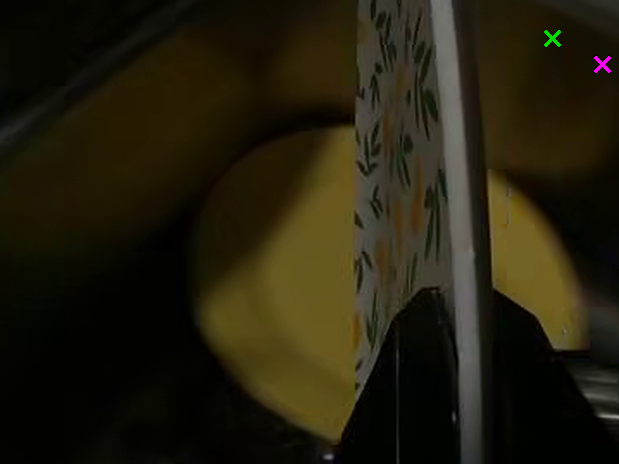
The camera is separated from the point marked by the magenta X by 14 inches.
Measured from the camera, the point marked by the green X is 15 inches away.
